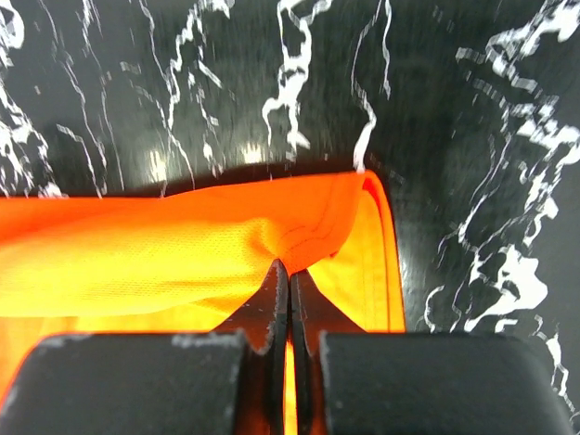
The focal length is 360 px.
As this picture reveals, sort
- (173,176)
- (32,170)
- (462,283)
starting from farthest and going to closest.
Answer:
(32,170) → (173,176) → (462,283)

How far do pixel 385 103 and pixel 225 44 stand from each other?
0.093 m

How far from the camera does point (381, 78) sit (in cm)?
18.4

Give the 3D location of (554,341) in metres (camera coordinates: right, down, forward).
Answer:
(0.152, 0.072, 0.204)

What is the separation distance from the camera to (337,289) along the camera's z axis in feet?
0.726

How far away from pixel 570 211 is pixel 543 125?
0.046m

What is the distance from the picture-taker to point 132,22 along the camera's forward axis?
210 mm

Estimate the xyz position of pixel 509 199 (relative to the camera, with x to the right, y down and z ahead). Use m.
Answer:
(0.114, -0.009, 0.186)

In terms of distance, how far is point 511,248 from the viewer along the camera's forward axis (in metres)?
0.194

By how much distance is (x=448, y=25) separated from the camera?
16.9 centimetres

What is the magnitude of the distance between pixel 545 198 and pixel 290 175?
135mm

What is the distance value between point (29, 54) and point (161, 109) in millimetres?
99

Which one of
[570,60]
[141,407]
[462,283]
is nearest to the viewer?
[141,407]

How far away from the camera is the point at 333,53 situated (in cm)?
18.6

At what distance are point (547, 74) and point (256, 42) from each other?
0.467ft

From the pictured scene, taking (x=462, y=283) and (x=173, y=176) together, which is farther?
(x=173, y=176)

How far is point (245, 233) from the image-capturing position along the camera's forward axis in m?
0.177

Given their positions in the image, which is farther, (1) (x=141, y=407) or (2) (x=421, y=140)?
(2) (x=421, y=140)

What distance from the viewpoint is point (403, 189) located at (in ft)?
0.654

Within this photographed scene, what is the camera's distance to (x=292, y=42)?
0.623 ft

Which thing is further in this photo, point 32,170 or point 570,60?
point 32,170

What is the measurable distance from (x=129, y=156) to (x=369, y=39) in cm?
16.5

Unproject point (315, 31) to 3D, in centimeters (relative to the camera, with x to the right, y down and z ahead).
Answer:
(1.3, -9.5, 18.5)
